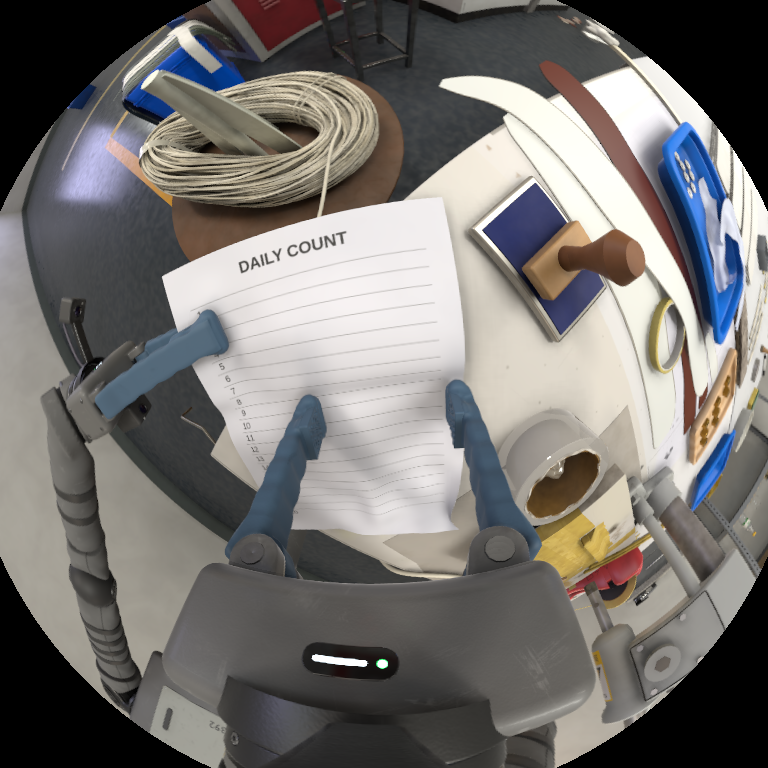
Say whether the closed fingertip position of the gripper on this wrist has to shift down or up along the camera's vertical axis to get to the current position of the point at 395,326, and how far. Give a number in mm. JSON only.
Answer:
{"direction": "up", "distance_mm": 54}

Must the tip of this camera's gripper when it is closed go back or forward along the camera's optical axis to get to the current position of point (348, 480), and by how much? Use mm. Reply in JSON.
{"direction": "forward", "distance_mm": 35}

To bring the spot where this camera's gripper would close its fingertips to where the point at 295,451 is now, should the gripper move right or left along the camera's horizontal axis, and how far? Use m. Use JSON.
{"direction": "left", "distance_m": 0.046}

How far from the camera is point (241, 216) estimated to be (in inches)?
18.50

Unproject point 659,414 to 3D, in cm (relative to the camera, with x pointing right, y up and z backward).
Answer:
(37.4, -4.1, -19.5)

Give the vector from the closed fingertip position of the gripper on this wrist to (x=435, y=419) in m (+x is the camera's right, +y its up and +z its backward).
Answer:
(0.041, -0.011, -0.022)

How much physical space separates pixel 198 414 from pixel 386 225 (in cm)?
142.2

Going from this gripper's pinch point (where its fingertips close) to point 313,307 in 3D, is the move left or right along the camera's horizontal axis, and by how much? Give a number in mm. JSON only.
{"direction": "left", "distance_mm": 46}

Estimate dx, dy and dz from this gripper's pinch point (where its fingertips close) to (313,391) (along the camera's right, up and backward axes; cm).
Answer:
(-5.3, 1.2, -1.2)

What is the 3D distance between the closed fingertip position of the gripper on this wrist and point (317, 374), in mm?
53

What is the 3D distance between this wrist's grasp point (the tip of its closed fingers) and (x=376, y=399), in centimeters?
1.9

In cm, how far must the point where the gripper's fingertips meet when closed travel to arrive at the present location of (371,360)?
3.5

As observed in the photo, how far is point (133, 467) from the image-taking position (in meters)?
1.17

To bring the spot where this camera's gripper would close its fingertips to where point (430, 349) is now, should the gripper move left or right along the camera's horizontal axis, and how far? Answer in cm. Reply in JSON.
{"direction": "right", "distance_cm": 3.0}

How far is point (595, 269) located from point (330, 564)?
2.19 metres

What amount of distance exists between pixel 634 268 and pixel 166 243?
1491 millimetres

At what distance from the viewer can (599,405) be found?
193 millimetres

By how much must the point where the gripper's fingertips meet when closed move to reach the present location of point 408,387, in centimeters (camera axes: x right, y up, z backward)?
(1.9, 1.5, -1.3)

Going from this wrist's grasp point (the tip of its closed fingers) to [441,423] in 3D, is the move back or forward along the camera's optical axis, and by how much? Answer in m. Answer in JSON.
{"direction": "forward", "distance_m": 0.022}

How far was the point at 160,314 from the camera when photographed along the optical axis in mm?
900
